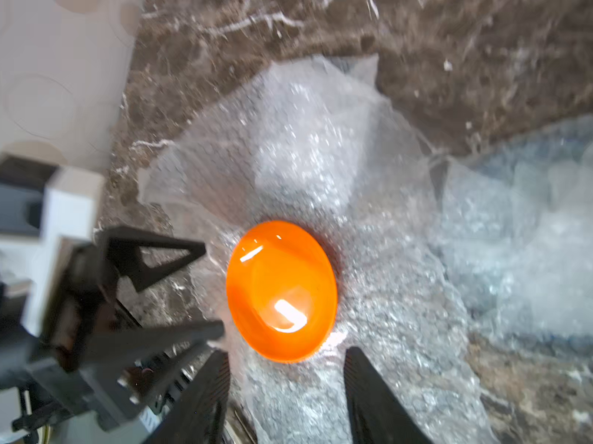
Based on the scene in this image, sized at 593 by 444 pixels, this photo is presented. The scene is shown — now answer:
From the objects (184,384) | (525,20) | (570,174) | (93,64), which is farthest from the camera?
(93,64)

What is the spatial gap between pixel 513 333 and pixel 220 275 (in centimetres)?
31.7

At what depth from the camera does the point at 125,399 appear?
148mm

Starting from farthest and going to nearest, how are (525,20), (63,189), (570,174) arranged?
1. (525,20)
2. (570,174)
3. (63,189)

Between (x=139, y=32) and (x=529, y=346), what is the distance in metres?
0.703

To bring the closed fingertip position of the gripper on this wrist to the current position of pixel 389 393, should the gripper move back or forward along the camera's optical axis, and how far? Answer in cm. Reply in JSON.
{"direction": "back", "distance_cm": 2.3}

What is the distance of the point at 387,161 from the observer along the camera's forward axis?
25.7 cm

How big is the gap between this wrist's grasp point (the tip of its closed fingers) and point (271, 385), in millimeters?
260

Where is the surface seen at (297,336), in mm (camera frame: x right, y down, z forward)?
(1, 123, 289)

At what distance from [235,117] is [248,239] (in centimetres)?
16.6

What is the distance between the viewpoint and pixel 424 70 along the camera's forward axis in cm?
24.5

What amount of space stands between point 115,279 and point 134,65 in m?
0.464

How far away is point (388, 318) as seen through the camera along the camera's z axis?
0.252m

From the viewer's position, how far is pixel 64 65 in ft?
1.475

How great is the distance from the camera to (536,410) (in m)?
0.201

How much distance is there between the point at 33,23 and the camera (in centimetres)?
40.3

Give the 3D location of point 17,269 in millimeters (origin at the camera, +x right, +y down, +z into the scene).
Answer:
(-154, 24, 130)

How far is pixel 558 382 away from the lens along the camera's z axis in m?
0.196

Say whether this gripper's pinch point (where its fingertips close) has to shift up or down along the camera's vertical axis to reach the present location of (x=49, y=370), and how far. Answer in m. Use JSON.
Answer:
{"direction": "down", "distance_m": 0.027}

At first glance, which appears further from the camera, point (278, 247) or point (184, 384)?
point (184, 384)

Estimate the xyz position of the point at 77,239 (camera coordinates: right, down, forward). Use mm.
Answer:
(-125, 9, 136)

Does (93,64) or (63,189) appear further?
(93,64)

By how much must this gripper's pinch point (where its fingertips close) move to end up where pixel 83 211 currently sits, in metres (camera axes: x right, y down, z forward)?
(-0.112, -0.055, 0.034)

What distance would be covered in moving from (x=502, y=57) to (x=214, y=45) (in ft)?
1.179

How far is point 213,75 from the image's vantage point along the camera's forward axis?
373 mm

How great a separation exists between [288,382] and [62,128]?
0.608 meters

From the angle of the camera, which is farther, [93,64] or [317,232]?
[93,64]
